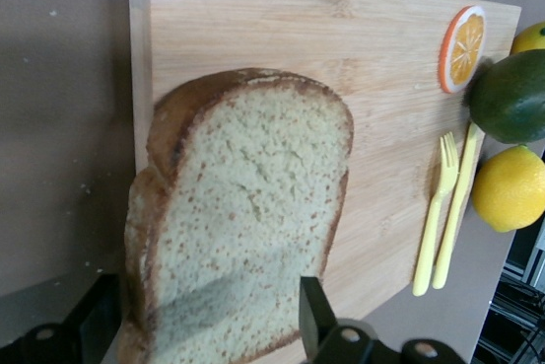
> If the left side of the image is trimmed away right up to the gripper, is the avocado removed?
no
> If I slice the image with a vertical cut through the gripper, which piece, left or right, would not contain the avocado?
left
